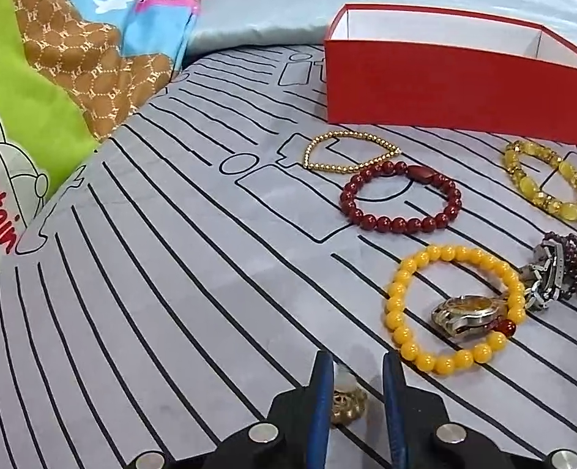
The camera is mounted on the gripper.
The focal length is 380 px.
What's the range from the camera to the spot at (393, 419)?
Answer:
~0.080 m
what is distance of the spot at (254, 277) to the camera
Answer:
~0.173 m
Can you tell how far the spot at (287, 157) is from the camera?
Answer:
~0.244 m
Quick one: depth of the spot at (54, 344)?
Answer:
~0.158 m
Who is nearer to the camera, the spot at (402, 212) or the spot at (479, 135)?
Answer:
the spot at (402, 212)
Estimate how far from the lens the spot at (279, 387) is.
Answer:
~0.132 m
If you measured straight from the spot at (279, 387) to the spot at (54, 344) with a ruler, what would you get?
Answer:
~0.119 m
